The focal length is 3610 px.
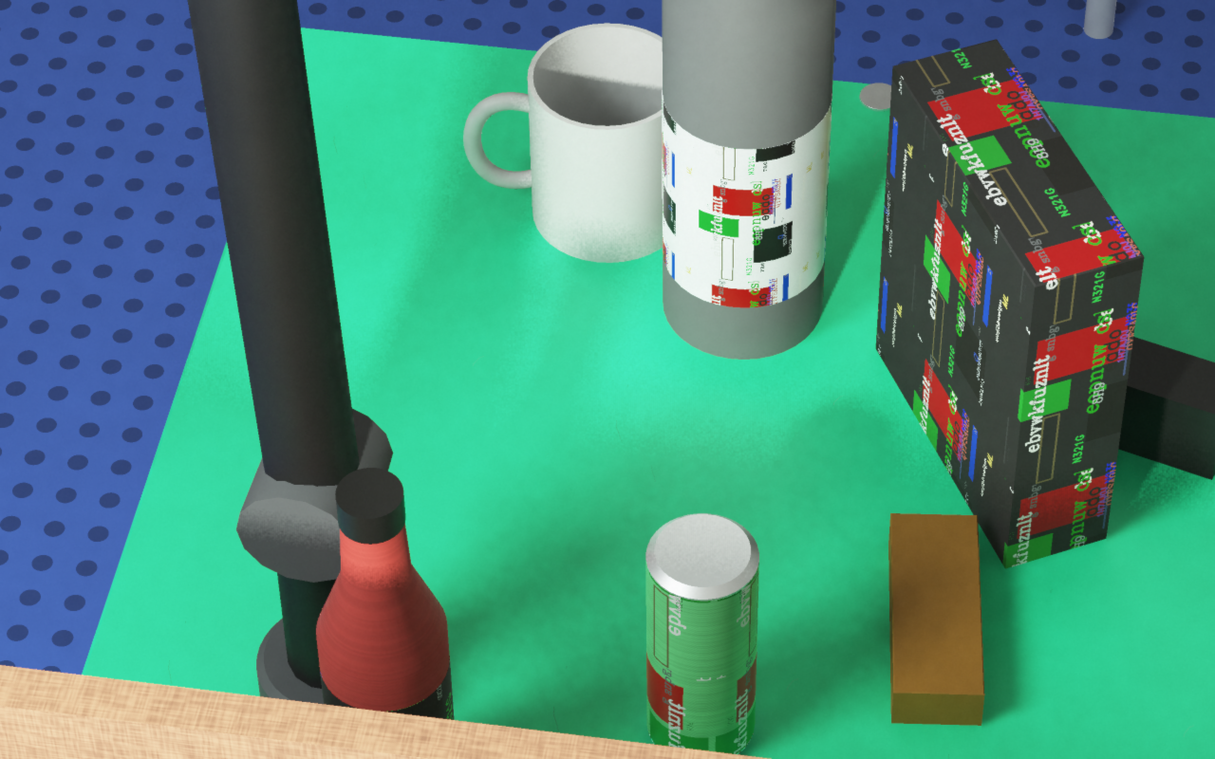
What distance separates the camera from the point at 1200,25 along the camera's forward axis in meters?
3.453

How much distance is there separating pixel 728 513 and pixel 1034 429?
0.604 ft

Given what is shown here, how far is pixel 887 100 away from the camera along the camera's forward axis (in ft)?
6.854

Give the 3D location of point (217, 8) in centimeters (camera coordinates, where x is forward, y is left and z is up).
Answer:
(144.1, 15.6, 14.8)

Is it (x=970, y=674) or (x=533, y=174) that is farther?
(x=533, y=174)

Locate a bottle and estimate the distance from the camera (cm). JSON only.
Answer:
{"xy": [382, 611], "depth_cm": 160.9}

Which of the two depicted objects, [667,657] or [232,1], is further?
[667,657]

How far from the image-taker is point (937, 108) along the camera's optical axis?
1.782m

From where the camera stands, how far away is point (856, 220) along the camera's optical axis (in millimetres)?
2023

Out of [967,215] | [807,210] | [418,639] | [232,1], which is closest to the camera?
[232,1]

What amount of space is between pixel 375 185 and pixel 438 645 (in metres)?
0.476

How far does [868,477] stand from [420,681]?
348mm

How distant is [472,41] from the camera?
344.9 cm

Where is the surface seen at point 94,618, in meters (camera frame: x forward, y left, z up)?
(2.962, 0.421, -0.196)

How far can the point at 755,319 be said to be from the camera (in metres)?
1.928

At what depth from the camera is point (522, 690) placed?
70.69 inches

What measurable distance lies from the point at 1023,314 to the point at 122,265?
1653 mm

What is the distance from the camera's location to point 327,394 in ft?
5.277

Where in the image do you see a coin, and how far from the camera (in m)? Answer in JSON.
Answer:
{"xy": [876, 97], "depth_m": 2.091}
